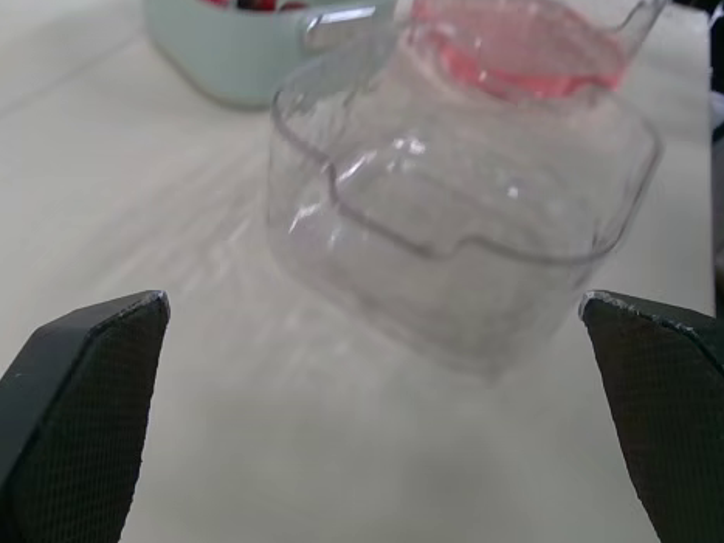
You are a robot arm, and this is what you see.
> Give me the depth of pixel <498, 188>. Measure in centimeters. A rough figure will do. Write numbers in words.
thirty-six centimetres
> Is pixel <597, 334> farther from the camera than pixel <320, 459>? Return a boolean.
false
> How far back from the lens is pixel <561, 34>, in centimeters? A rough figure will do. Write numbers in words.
forty centimetres
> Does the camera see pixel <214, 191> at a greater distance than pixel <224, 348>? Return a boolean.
true
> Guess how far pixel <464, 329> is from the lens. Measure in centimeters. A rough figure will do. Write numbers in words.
twenty-eight centimetres
